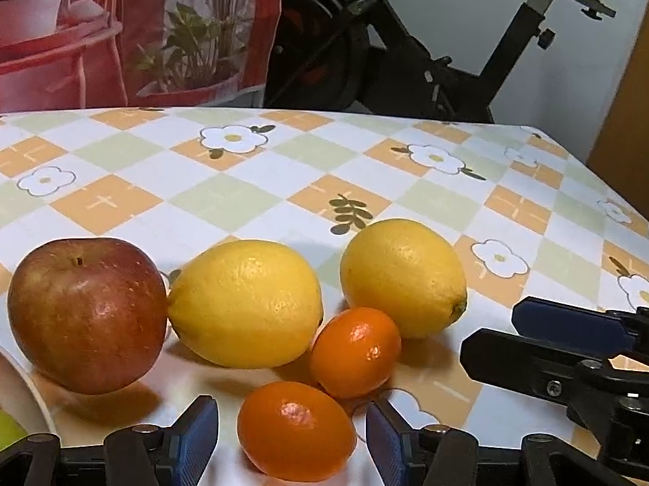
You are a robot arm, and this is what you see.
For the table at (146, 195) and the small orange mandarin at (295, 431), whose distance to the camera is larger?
Farther: the table
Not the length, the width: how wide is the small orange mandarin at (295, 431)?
It's about 39 mm across.
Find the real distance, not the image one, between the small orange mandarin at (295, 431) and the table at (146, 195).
Best guess: 213 mm.
